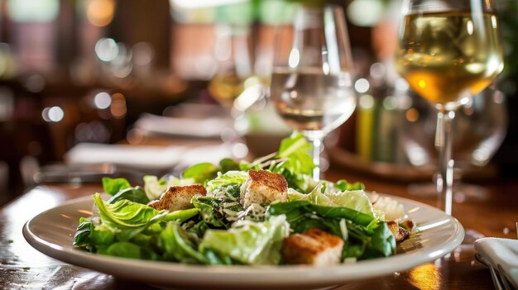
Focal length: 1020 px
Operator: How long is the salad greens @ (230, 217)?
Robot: ~195mm
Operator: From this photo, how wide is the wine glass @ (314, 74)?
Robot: ~71mm
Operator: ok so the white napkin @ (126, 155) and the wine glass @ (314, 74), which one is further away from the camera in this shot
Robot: the white napkin
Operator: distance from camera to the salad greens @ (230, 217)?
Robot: ~660mm
